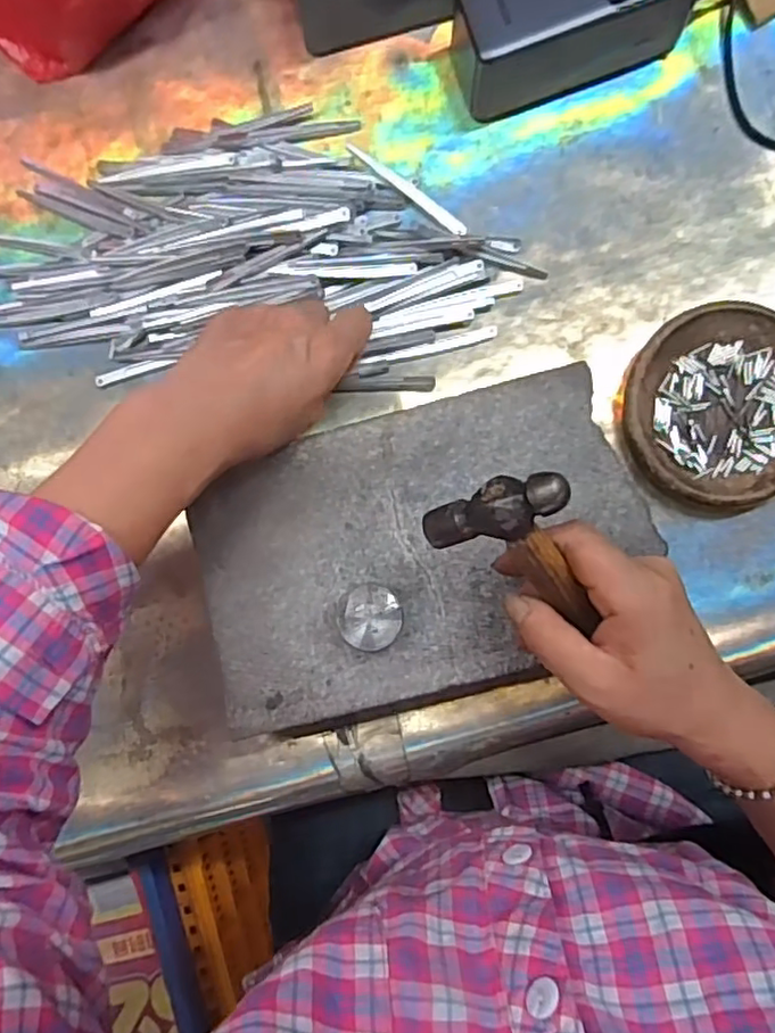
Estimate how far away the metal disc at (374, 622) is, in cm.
36.3
